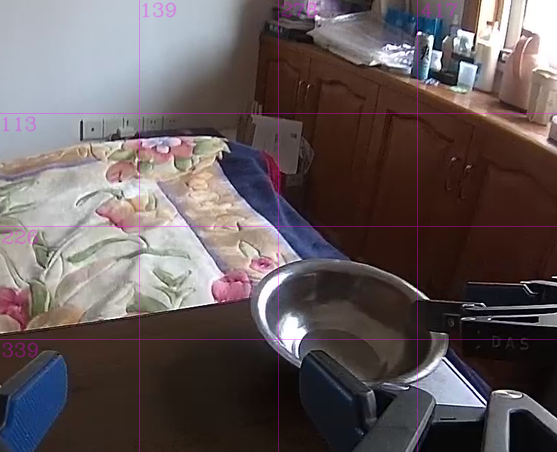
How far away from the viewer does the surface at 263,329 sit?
31.6 cm.

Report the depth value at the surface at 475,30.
164.6 cm.

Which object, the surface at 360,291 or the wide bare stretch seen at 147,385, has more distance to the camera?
The surface at 360,291.

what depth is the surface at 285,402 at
31.5 cm.

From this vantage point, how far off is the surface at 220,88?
214.8 cm.

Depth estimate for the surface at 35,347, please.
31.2 cm.

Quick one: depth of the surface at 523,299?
29.9 cm.

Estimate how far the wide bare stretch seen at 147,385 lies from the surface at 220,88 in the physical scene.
197.0 cm.

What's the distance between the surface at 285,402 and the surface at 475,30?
169.8 cm.

